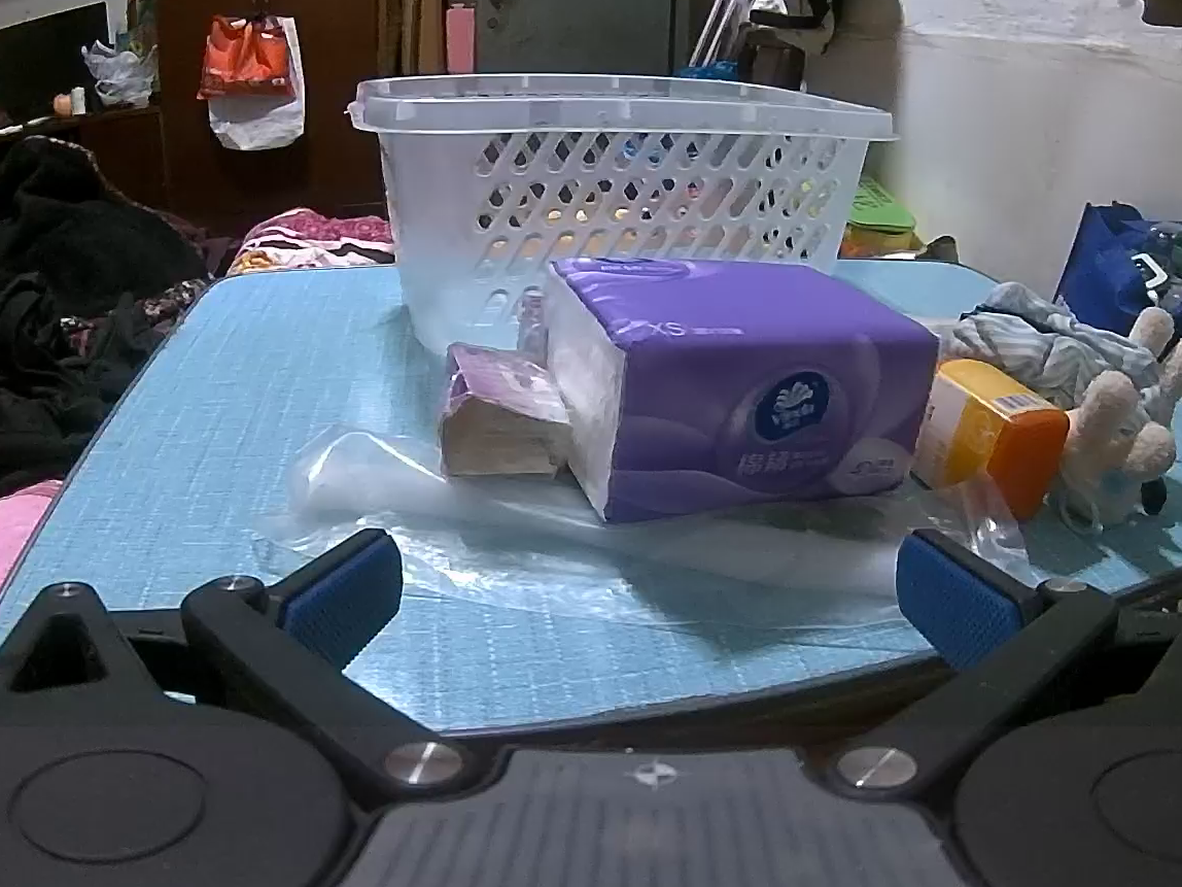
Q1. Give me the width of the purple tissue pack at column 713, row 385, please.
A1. 13.0 cm

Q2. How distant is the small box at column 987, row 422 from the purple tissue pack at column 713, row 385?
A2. 10.9 cm

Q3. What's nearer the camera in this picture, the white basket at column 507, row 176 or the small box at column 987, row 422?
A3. the small box

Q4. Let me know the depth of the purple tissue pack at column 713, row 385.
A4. 23.2 cm

